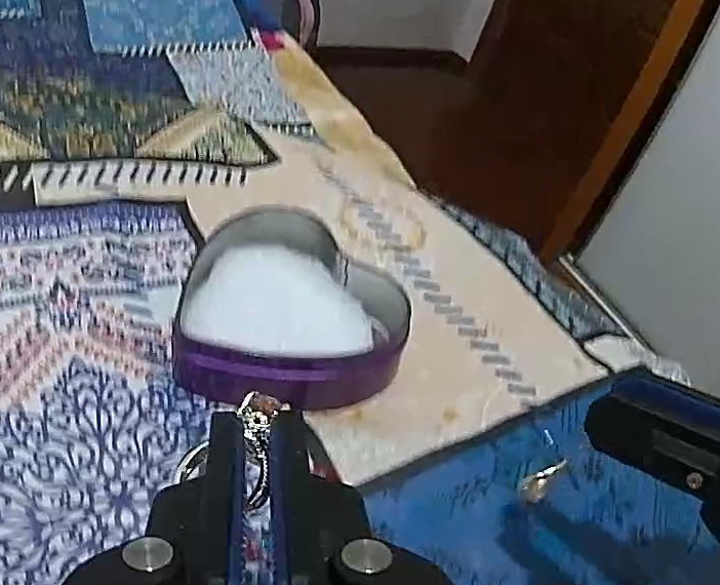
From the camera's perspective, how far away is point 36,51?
1.841 ft

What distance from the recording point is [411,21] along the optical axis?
2.066 metres

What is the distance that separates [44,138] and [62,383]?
0.159 meters

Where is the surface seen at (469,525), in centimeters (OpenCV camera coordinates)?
(4.5, 9.1, 23.4)

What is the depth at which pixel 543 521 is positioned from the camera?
23.9 centimetres

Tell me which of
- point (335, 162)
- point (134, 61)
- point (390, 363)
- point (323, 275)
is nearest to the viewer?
point (390, 363)

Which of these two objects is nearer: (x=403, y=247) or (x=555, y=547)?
(x=555, y=547)

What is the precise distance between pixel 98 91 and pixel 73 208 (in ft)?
0.389

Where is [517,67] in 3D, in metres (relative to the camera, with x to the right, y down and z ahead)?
(0.567, -0.770, 2.057)

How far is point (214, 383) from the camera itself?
0.248 metres

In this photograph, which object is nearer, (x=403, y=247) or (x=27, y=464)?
(x=27, y=464)

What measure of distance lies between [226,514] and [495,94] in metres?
2.260

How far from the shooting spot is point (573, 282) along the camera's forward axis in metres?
1.382

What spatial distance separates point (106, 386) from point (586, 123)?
1.929 m

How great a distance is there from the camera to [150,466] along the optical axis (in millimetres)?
220

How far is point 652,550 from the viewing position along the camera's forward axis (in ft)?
0.776

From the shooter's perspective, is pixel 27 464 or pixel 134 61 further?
pixel 134 61

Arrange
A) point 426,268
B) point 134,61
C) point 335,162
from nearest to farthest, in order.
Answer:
point 426,268 → point 335,162 → point 134,61

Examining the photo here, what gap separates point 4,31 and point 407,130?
1.418 meters

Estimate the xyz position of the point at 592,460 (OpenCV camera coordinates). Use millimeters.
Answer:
(106, 75, 264)

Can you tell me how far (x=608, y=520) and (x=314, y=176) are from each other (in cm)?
26.4

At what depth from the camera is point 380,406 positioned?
0.268 metres

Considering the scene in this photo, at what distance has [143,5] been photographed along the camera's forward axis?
0.656m
